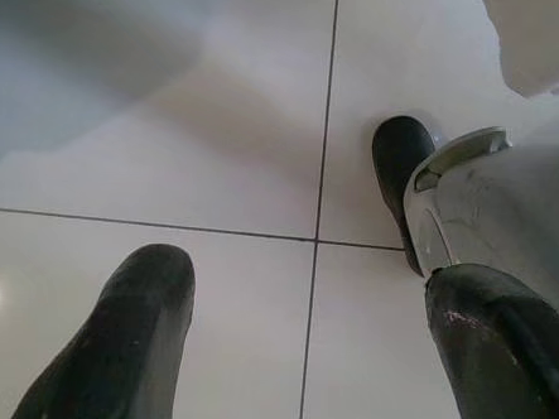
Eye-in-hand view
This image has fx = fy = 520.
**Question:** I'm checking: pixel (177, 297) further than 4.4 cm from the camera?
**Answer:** Yes

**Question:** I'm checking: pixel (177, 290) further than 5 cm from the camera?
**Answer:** Yes

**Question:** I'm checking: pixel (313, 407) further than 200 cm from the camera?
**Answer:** No

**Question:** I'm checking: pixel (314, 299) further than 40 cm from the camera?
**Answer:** Yes

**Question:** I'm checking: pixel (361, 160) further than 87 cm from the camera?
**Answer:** No

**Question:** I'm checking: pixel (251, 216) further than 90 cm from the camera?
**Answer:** No

